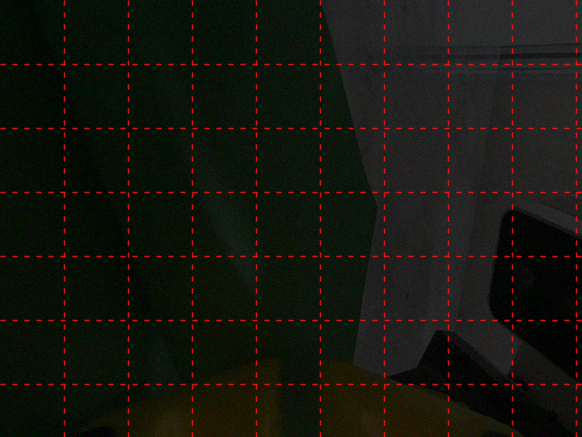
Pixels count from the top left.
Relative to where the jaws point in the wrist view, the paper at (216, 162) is 48 mm up.
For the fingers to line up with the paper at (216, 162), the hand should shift 13 mm left.
